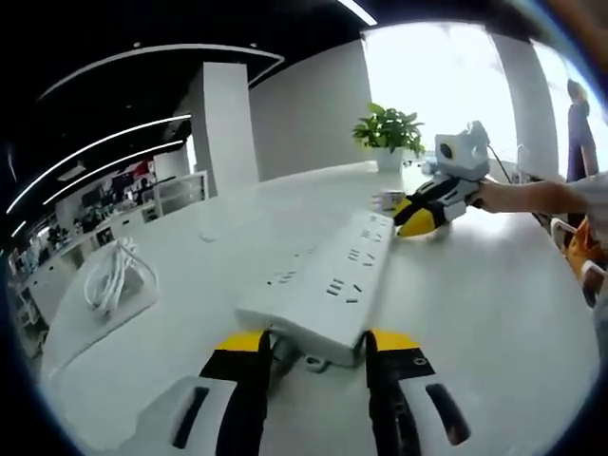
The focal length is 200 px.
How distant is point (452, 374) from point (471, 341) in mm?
33

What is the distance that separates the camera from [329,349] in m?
0.098

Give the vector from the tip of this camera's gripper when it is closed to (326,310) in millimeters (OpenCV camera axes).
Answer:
(10, -9, -12)

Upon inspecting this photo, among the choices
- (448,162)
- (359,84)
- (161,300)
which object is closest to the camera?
(161,300)

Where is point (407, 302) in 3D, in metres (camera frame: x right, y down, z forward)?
(0.078, 0.052, 0.149)

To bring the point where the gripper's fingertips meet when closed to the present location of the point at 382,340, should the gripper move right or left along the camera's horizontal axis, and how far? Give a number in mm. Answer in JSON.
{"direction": "right", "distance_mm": 38}

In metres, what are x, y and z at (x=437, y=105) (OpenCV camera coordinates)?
(1.353, -1.458, 1.514)

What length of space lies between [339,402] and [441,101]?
2515 millimetres

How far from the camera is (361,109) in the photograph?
2072mm

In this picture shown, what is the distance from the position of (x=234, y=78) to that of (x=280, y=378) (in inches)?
139.16

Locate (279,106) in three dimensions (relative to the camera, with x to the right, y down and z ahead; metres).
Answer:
(-0.547, -2.168, 2.735)

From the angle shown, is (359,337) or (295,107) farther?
(295,107)

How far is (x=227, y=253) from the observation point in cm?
27.5

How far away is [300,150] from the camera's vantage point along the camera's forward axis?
2.873 m

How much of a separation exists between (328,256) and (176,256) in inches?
10.90

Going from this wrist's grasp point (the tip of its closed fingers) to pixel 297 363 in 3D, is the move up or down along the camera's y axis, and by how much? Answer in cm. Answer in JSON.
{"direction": "down", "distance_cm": 2.8}

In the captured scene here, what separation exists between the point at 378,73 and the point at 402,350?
273.0 cm

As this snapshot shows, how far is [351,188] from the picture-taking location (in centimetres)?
59.5

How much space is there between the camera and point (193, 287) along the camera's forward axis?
0.655 ft

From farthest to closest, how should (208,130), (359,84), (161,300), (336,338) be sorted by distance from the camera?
(208,130), (359,84), (161,300), (336,338)

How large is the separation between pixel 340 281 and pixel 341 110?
272.7 cm

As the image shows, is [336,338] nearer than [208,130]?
Yes

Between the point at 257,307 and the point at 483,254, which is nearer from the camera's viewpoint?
the point at 257,307

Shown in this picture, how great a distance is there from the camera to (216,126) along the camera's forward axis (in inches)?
91.82

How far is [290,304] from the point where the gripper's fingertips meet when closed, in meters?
0.020

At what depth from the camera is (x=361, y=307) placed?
0.119m

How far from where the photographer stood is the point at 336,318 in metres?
0.108
